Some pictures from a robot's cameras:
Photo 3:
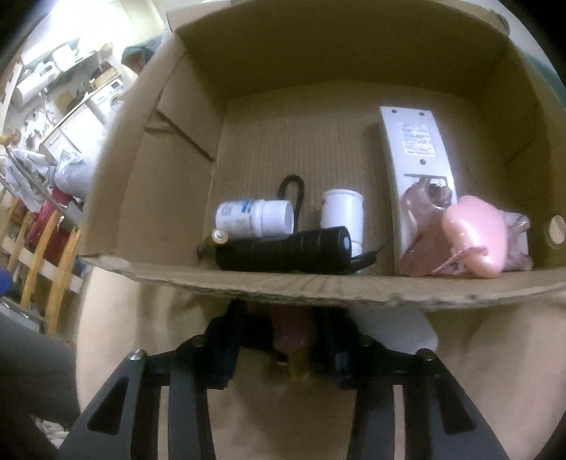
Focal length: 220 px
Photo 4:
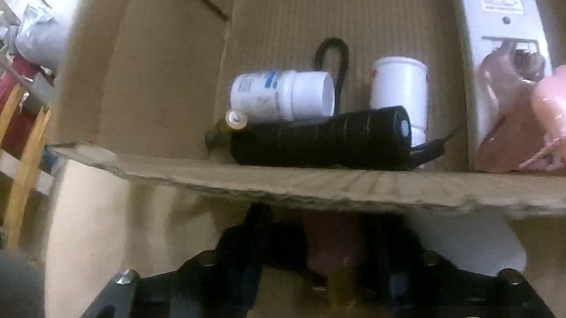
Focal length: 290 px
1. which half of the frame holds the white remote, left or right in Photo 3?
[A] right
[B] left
[A] right
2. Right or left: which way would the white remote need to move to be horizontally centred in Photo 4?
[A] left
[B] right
[A] left
